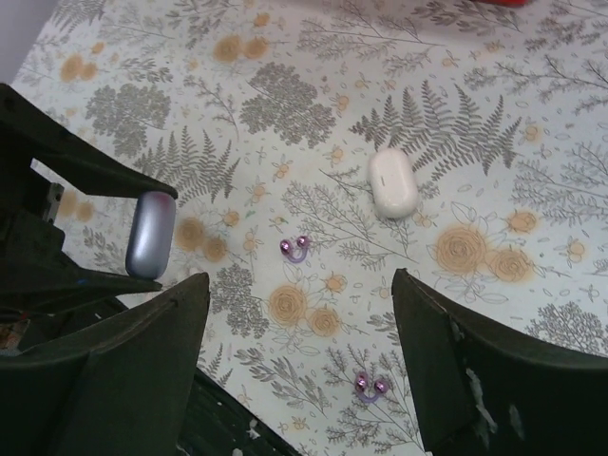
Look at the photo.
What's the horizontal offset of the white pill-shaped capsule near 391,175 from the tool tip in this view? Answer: 3.2 inches to the right
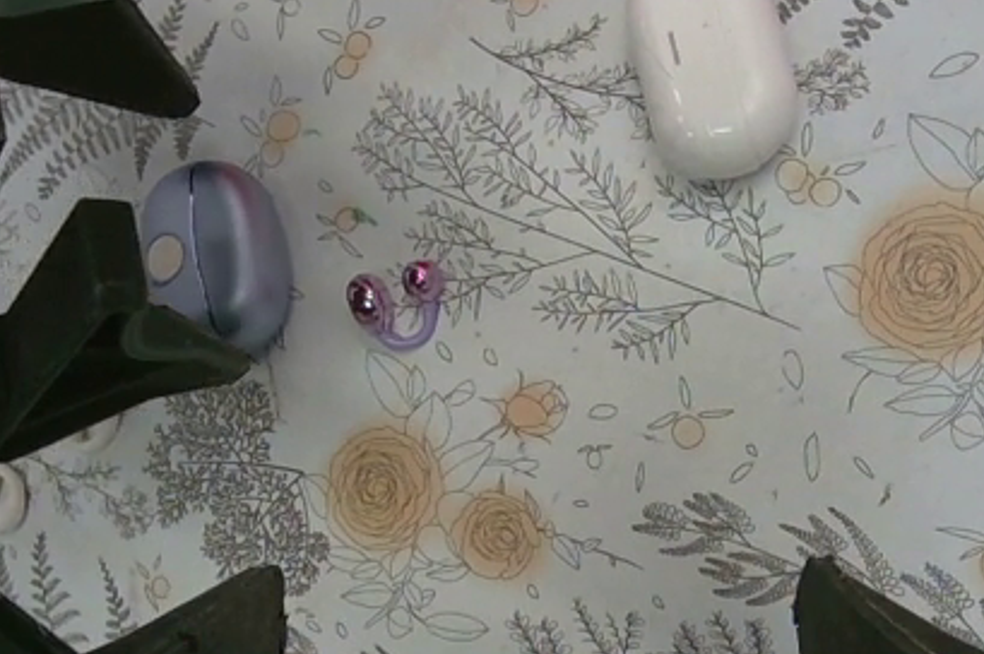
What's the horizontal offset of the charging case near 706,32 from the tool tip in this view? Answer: 1.6 inches to the right
